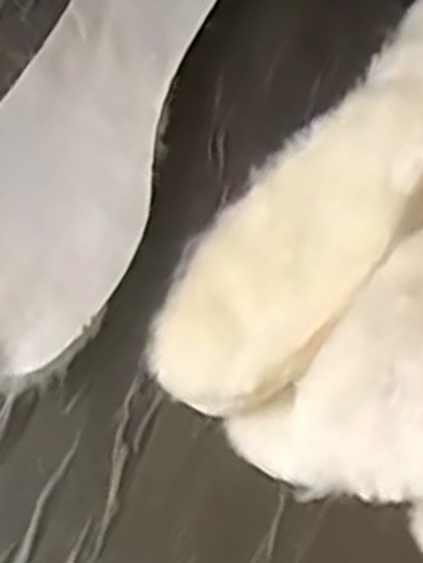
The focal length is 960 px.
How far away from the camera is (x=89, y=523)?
1.556 ft

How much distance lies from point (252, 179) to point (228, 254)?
1.70 inches

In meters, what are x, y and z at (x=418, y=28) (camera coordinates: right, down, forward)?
(0.108, -0.132, 0.502)

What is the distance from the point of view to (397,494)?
391 millimetres

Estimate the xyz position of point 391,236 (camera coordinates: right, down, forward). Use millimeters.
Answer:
(79, -21, 434)

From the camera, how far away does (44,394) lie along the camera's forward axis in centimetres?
47.5

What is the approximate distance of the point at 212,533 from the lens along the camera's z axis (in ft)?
1.57

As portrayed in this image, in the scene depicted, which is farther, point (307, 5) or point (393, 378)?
point (307, 5)

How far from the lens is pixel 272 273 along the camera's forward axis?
0.46 meters

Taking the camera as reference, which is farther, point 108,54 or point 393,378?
point 108,54

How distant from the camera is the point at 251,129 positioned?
1.666 feet

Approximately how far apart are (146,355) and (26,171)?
0.11 m

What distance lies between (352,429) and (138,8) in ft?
0.81

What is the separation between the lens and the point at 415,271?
422 mm

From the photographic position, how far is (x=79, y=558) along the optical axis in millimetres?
472

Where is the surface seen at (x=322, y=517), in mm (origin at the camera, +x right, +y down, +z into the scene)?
(53, 114, 484)

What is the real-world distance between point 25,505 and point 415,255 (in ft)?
0.72

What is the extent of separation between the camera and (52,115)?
48.8 centimetres

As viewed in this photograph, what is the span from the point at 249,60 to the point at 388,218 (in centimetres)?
12.8

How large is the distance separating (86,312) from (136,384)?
4.5 centimetres
